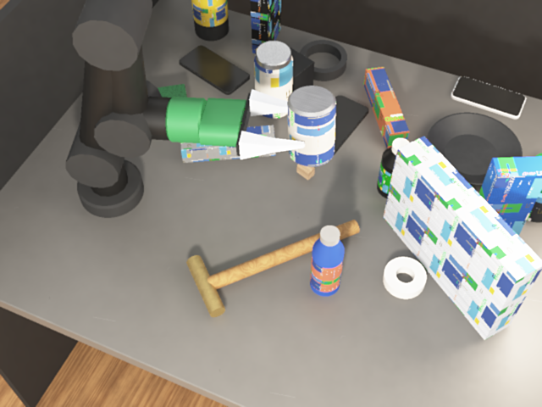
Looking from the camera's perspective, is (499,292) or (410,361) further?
(410,361)

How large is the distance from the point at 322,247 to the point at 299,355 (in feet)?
0.59

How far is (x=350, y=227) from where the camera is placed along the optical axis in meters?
1.26

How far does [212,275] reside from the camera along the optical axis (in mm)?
1201

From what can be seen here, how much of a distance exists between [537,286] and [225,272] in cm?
52.6

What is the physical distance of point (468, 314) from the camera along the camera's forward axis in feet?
3.82

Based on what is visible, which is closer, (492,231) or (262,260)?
(492,231)

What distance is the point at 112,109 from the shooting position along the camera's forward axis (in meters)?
1.10

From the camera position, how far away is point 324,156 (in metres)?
1.13

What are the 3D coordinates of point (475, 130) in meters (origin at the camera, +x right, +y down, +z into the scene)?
(0.401, -0.144, 1.409)

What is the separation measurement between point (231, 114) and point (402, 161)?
28.2 cm

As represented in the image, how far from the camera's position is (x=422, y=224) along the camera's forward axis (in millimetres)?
1176

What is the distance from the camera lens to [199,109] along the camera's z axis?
1.11 meters

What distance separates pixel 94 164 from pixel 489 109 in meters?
0.79

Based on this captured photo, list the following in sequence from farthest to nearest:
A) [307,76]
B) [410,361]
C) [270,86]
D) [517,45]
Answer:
1. [517,45]
2. [307,76]
3. [270,86]
4. [410,361]

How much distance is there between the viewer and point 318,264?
3.713ft

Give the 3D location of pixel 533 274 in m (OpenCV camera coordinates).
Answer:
(0.373, 0.101, 1.021)

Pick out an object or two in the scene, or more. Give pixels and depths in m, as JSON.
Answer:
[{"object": "can", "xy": [312, 125], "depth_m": 1.077}, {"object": "hammer", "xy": [251, 267], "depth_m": 1.210}]
